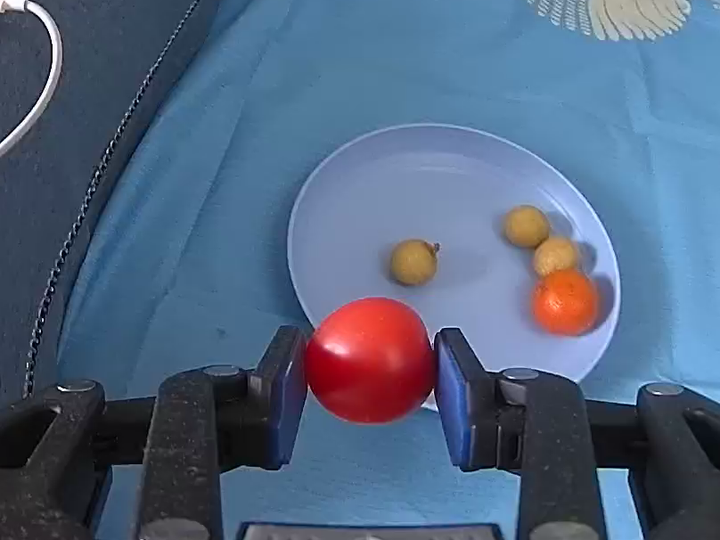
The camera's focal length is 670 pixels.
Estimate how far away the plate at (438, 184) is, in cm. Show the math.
Real span ≈ 19.4 cm
Opposite edges: (295, 200), (618, 285)
Apparent span = √((618 − 295)² + (285 − 200)²) = 334 px
Depth = focal length × real span / apparent span = 670 × 19.4 / 334 = 38.9 cm
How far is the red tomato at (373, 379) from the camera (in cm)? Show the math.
Real span ≈ 2.8 cm
Opposite edges: (350, 302), (386, 422)
Apparent span = √((386 − 350)² + (422 − 302)²) = 125 px
Depth = focal length × real span / apparent span = 670 × 2.8 / 125 = 15.0 cm
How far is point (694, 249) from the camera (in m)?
0.421
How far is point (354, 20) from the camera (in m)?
0.504
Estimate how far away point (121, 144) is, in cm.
37.2
